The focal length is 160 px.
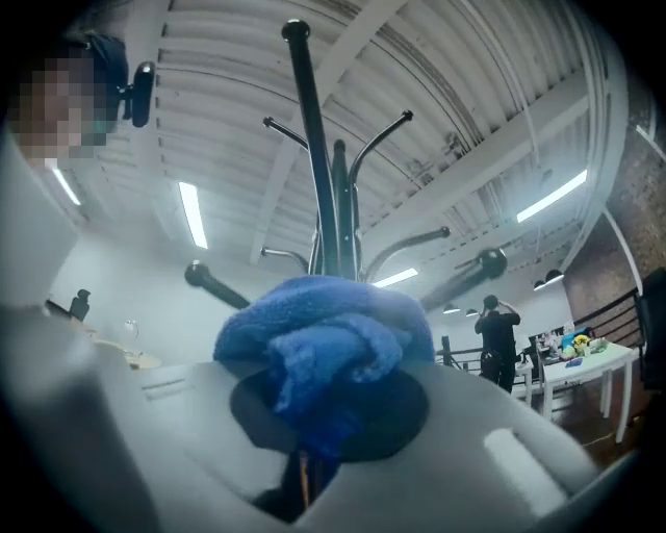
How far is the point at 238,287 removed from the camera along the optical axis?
273.7cm

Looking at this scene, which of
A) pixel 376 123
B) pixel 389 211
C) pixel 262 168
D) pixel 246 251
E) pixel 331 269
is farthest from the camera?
pixel 246 251

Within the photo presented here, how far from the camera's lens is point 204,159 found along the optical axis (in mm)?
1305

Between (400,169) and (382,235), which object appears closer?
(400,169)

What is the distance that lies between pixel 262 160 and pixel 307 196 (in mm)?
690

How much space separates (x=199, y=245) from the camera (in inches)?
69.23

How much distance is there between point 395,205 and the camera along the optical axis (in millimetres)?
2036

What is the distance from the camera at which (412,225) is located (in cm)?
187.2

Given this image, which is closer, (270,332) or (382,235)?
(270,332)

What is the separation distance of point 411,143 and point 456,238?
216.1cm

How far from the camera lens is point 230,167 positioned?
1.454 meters

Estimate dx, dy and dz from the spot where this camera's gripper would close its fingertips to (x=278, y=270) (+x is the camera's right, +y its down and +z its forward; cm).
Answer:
(-125.2, 9.2, 319.3)

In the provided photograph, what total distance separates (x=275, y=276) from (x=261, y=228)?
1.371m

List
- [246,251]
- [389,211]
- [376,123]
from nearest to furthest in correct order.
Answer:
[376,123] → [389,211] → [246,251]

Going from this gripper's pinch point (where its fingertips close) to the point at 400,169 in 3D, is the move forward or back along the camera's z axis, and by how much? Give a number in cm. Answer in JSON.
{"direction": "forward", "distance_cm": 142.6}

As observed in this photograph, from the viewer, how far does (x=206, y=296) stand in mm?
2350

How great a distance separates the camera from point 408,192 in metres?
1.810

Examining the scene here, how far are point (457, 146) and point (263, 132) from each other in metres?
1.968

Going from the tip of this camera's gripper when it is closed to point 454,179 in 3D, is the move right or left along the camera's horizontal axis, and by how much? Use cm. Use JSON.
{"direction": "right", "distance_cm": 128.8}

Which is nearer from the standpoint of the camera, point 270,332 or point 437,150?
point 270,332

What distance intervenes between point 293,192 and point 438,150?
5.716ft

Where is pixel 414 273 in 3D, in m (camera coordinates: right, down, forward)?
(1.329, 0.166, 2.504)

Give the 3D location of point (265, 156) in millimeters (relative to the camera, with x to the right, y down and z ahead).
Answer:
(-751, -1141, 1407)

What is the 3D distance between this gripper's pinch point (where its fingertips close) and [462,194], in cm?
201.7

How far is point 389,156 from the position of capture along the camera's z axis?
141.3cm

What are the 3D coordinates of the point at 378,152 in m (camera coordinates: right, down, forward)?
(0.428, -1.133, 1.382)

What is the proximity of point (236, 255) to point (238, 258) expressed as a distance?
81 millimetres
